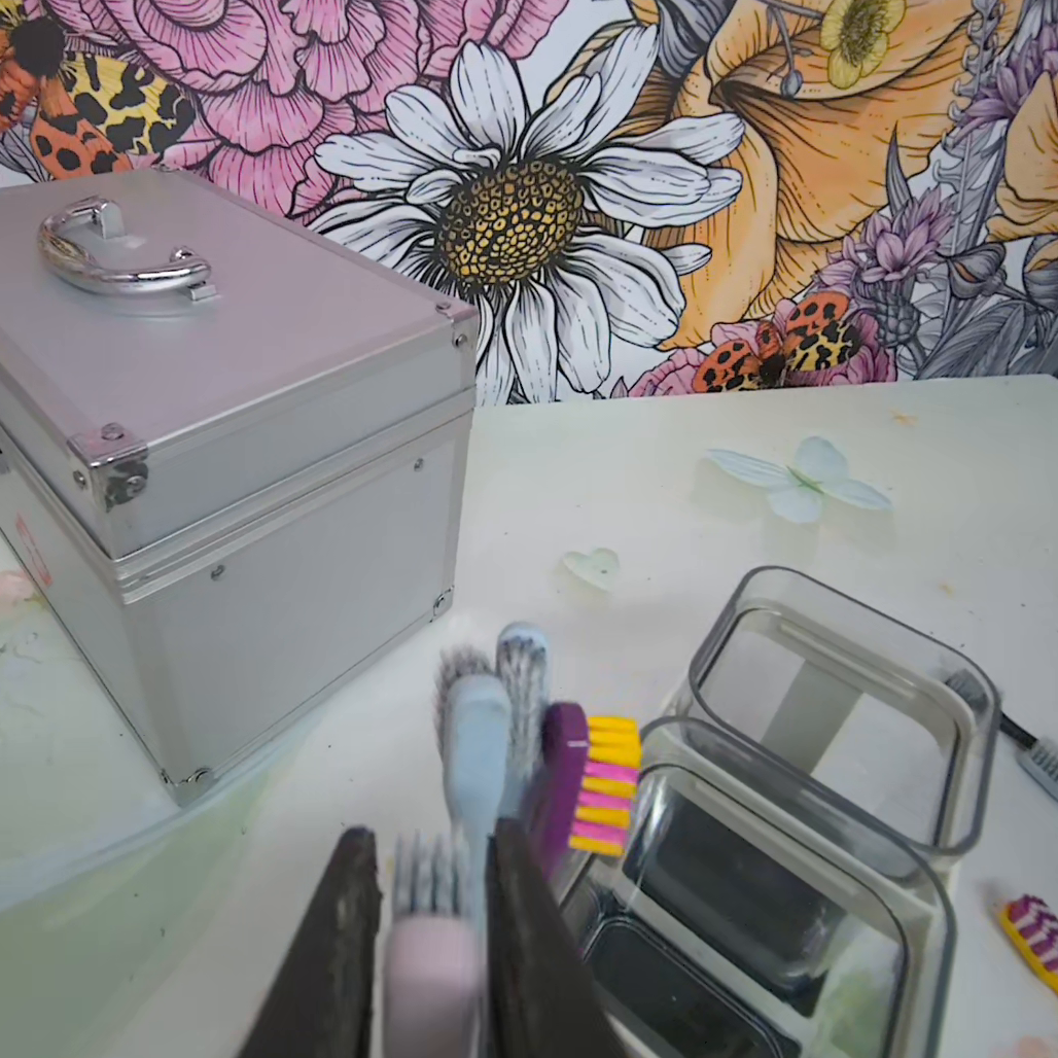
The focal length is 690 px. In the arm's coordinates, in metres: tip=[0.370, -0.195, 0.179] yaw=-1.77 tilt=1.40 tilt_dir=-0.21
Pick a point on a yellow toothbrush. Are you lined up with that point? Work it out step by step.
Yellow toothbrush: pixel (1032, 925)
Where the gripper would land if it went straight down: (439, 867)
Offset right in the image ≈ 0.224 m
Offset up in the image ≈ 0.064 m (as if seen from straight overhead; perspective puts the point's pixel below the landing spot)
Image right, in the arm's axes = (cos(yaw), sin(yaw)) = (cos(-1.77), sin(-1.77)) = (-0.198, -0.980)
Image up, in the arm's axes = (-sin(yaw), cos(yaw)) = (0.980, -0.198)
Move = offset right * image right + offset up * image up = 0.224 * (-0.198, -0.980) + 0.064 * (0.980, -0.198) = (0.018, -0.232) m
New position = tip + move = (0.370, -0.195) + (0.018, -0.232) = (0.388, -0.427) m
Length of the move = sqrt(0.018^2 + (-0.232)^2) = 0.233 m
Lined up (within 0.02 m)? 0.233 >= 0.02, so no
